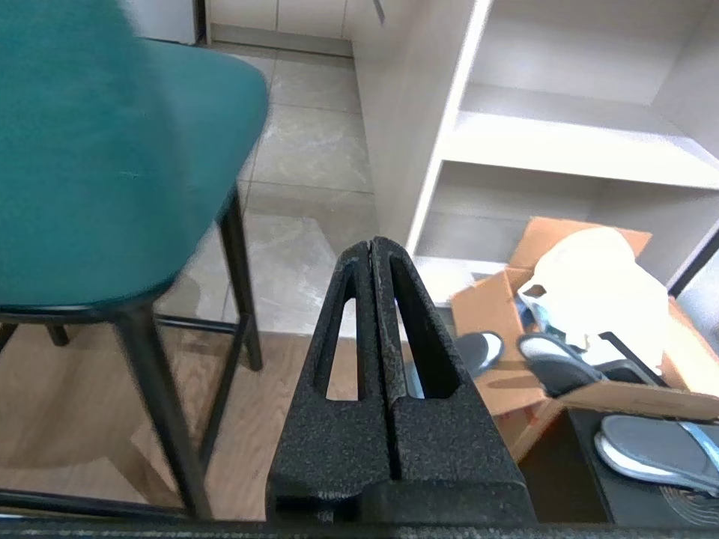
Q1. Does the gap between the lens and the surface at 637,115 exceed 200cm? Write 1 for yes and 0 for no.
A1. 0

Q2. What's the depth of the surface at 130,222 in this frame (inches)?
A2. Its depth is about 12in.

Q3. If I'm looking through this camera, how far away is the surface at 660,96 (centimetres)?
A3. It's roughly 109cm from the lens.

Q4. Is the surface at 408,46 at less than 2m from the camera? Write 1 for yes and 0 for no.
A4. 1

